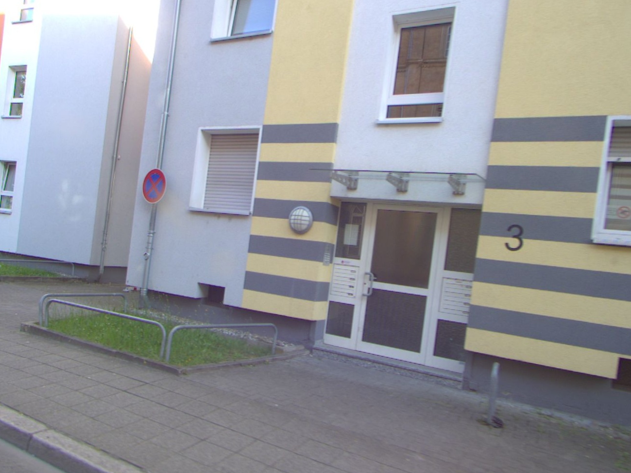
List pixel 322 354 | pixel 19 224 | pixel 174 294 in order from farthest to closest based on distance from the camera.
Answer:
pixel 19 224 → pixel 174 294 → pixel 322 354

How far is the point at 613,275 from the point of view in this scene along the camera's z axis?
18.0 feet

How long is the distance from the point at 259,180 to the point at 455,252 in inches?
121

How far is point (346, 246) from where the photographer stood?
731 cm

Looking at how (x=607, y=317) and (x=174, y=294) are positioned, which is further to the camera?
(x=174, y=294)

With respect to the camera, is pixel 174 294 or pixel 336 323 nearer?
pixel 336 323

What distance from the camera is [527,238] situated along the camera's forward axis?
5.86 meters

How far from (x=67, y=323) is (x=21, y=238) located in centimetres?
911

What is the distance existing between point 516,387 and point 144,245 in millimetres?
6304

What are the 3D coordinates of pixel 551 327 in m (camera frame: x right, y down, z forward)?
(2.68, 1.00, 5.65)

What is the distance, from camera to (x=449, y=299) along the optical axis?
6.60 m

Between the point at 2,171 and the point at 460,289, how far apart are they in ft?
46.6

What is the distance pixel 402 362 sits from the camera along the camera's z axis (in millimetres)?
6721

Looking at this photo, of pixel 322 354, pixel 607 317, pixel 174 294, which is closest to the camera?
pixel 607 317

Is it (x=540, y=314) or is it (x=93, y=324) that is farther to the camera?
(x=93, y=324)

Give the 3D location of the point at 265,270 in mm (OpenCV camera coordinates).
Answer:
(-781, 501, 7351)

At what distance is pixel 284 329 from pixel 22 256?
1057 centimetres

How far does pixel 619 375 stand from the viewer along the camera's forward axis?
5.40 m

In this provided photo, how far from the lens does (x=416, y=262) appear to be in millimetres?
11135

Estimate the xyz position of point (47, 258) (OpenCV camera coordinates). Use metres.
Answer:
(-7.65, 0.60, 13.13)

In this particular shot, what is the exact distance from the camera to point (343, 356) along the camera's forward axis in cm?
678

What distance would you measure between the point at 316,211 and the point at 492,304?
8.69 feet

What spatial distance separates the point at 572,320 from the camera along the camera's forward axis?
5.56 metres
